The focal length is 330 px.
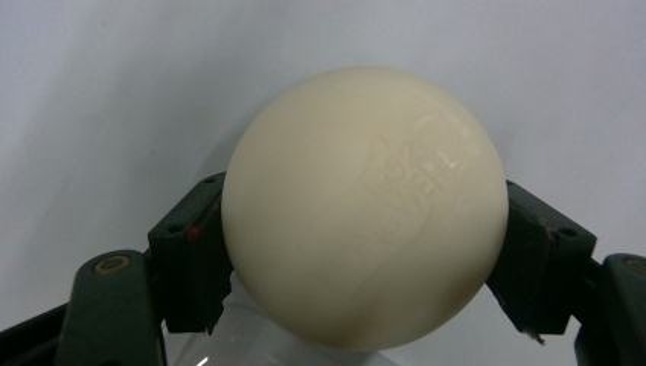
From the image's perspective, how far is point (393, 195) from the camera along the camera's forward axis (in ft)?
0.222

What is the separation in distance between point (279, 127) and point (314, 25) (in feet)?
0.166

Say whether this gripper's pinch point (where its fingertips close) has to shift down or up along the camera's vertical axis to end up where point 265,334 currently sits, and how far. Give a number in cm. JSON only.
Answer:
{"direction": "down", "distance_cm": 4.5}

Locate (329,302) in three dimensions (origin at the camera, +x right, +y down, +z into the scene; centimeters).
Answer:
(0.1, 2.6, 7.1)

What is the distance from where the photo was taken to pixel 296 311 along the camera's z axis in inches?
2.90

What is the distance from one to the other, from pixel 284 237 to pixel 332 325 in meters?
0.022

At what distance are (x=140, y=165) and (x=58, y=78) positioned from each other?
0.127 ft

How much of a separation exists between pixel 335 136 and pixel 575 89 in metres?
0.090

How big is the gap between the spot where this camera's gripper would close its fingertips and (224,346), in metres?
0.066

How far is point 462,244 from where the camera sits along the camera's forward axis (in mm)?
71

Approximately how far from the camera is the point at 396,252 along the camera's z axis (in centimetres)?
6.9

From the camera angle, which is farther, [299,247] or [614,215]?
[614,215]

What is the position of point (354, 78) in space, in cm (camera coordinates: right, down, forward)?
(0.7, -2.3, 7.4)

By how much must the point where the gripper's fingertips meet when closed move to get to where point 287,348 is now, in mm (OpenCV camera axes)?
(-22, 50, 0)

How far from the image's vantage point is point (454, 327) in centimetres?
11.3

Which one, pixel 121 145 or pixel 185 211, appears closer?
pixel 185 211

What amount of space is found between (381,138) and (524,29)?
0.248ft

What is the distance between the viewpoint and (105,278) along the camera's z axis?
0.203 ft

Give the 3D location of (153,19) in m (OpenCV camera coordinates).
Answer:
(-0.055, -0.053, 0.106)

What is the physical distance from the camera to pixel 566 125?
10.7cm

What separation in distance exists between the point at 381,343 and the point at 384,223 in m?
0.029

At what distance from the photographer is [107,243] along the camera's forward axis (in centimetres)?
11.1

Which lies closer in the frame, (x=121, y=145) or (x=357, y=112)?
(x=357, y=112)

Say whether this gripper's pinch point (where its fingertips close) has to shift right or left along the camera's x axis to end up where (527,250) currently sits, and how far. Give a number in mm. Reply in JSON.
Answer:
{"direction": "right", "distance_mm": 36}

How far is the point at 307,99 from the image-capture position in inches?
2.87
